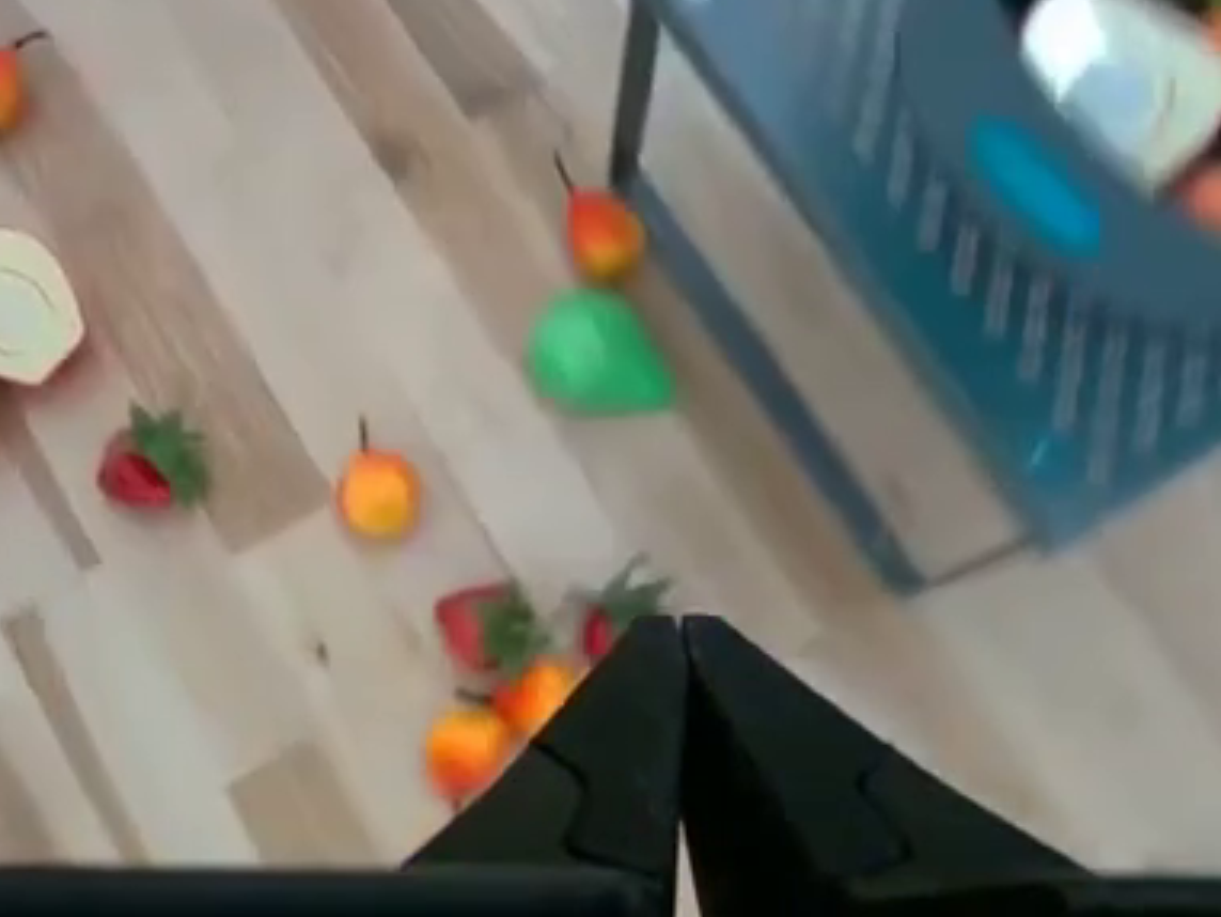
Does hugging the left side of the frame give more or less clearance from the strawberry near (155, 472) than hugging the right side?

less

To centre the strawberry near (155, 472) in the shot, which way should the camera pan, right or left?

left

